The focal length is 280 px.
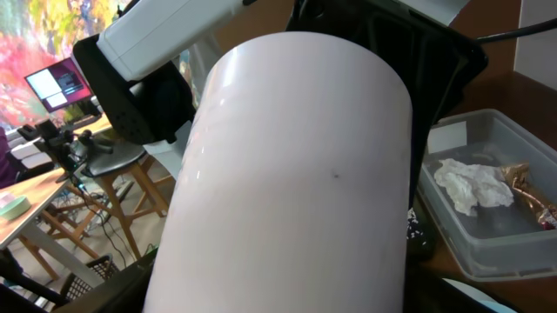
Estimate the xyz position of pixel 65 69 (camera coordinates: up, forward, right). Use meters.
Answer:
(0.763, 2.482, -1.868)

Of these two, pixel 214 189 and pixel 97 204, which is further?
pixel 97 204

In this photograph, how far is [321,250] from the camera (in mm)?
60

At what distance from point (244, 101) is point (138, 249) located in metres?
2.340

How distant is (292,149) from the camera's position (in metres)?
0.067

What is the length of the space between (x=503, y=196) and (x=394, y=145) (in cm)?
55.7

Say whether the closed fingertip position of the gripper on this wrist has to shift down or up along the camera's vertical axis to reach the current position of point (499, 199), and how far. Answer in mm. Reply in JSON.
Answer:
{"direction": "down", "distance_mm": 42}

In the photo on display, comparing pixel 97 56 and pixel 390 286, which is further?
pixel 97 56

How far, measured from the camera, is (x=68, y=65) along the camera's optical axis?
2.460 metres

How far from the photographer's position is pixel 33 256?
7.977 feet

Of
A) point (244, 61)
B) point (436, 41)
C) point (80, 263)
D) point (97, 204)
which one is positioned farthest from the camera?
point (97, 204)

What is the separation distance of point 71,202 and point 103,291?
2.981 meters

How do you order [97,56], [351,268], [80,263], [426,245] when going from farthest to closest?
[80,263] → [426,245] → [97,56] → [351,268]

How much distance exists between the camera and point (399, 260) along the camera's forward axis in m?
0.071

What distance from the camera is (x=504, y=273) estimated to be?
42.3 cm

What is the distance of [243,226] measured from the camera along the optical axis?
6.2cm

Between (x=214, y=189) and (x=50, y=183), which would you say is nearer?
(x=214, y=189)

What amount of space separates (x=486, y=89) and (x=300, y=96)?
0.995 meters

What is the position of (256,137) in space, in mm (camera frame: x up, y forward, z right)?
(4, 70, -5)

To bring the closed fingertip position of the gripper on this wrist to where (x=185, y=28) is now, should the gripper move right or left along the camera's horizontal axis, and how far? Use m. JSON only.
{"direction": "left", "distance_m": 0.082}

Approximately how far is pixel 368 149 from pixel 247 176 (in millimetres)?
31

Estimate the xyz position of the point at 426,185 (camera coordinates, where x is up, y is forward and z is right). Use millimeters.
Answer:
(-62, 588, 314)

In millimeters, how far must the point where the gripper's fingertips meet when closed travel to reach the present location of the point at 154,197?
2007

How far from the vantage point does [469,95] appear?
2.738ft

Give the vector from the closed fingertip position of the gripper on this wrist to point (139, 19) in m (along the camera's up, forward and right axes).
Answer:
(0.164, 0.170, -0.129)

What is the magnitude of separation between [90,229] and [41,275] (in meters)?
0.457

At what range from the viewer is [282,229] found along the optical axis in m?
0.060
